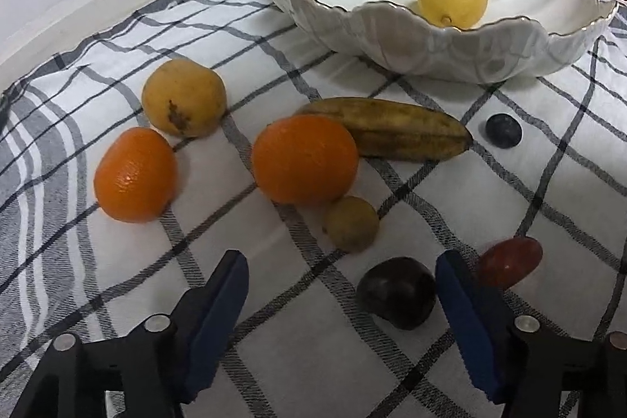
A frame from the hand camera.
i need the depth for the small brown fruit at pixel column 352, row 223 13.6 centimetres
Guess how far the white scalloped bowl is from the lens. 13.2 centimetres
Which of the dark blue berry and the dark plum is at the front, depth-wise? the dark plum
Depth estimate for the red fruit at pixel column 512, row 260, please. 12.2 centimetres
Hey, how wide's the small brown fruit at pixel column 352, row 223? 2.3 centimetres
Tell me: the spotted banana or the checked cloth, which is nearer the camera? the checked cloth
